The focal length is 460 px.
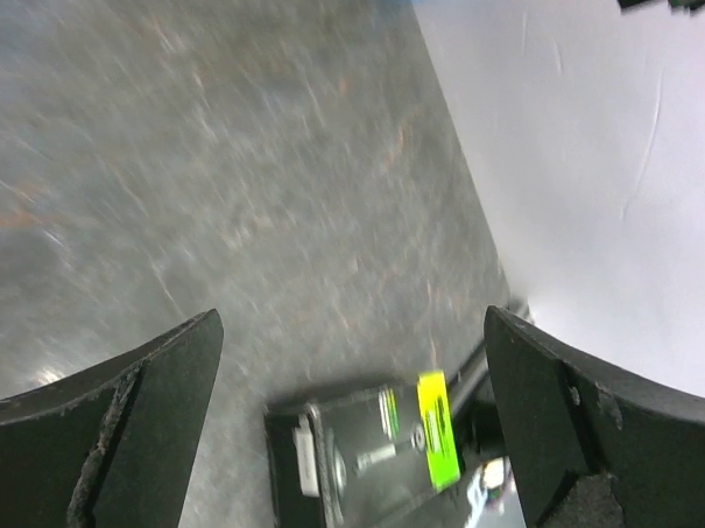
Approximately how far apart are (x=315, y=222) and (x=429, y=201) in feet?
0.76

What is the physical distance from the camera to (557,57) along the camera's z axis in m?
0.65

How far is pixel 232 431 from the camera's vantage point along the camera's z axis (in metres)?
0.32

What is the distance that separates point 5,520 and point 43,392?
27mm

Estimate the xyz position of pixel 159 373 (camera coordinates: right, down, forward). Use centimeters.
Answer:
(-4.4, 2.5, 10.3)

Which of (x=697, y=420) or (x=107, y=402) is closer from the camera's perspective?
(x=697, y=420)

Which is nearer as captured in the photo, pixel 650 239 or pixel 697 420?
pixel 697 420

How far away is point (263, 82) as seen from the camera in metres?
0.41

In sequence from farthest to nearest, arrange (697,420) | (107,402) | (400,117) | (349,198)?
(400,117), (349,198), (107,402), (697,420)

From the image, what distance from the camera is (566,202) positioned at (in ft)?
2.30

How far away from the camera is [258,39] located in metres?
0.42

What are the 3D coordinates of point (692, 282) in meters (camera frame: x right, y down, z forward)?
(0.498, 0.027, 0.656)

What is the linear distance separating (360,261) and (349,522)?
0.24 meters

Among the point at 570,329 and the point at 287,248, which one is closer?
the point at 287,248

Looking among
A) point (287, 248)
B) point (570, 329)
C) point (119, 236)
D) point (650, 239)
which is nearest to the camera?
point (119, 236)

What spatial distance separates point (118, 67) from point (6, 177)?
0.365 ft

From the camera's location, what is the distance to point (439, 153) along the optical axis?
26.16 inches

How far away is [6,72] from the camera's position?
0.844 feet

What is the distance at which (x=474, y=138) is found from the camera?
733 millimetres

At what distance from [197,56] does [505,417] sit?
14.02 inches

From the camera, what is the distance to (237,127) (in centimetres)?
37.9

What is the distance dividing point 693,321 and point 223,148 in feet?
2.33

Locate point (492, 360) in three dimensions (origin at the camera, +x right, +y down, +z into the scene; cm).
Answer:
(4.3, 3.0, 14.0)
